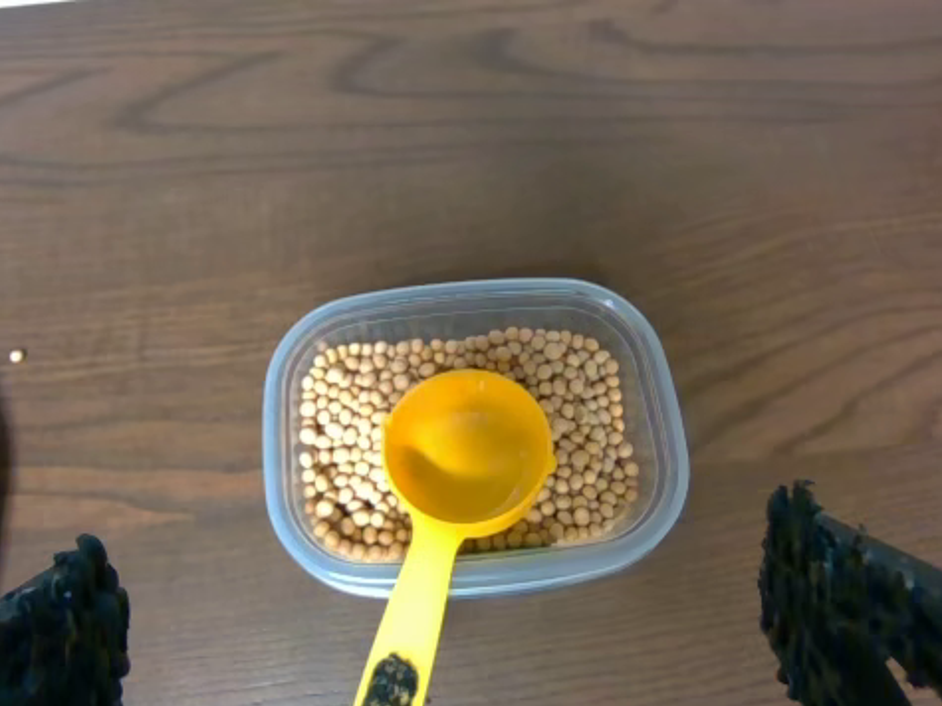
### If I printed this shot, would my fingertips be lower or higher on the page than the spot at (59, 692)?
higher

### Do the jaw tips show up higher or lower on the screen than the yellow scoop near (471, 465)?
lower

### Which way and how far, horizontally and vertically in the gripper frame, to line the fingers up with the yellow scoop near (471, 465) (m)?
0.020 m right and 0.073 m down

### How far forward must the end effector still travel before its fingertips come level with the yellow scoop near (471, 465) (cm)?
14.0 cm

